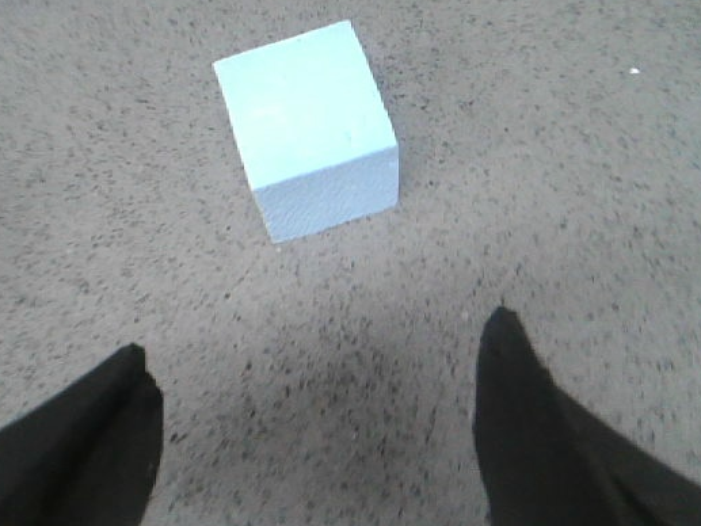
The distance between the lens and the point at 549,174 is 30.6 cm.
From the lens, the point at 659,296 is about 28.4 cm away.
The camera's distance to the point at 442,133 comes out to 31.6 cm.
